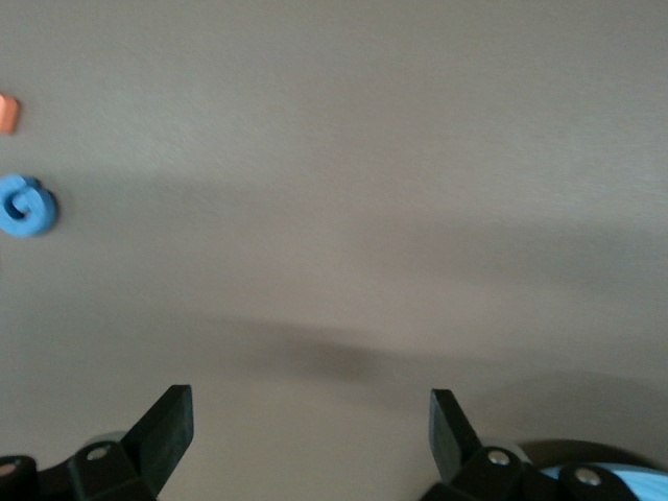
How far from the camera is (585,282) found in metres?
0.210

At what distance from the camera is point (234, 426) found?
0.238 metres

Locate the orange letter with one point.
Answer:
(7, 114)

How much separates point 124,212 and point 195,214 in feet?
0.133

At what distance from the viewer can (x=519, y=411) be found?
0.224m

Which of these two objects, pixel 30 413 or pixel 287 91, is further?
pixel 30 413

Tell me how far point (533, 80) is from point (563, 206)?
2.51 inches

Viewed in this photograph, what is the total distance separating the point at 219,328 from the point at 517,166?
0.181 m

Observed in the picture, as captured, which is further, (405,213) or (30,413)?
(30,413)

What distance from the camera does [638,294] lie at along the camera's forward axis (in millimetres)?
209

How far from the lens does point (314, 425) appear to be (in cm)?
23.4

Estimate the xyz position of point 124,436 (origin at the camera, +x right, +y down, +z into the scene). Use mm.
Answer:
(-62, 53, 117)

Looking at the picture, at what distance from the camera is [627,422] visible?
220 mm

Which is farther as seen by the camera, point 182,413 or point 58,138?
point 58,138

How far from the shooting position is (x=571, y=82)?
195mm

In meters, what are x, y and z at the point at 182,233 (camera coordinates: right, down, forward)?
(-0.085, -0.012, 0.222)

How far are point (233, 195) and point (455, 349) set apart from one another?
0.146 metres

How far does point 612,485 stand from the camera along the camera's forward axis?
93 millimetres
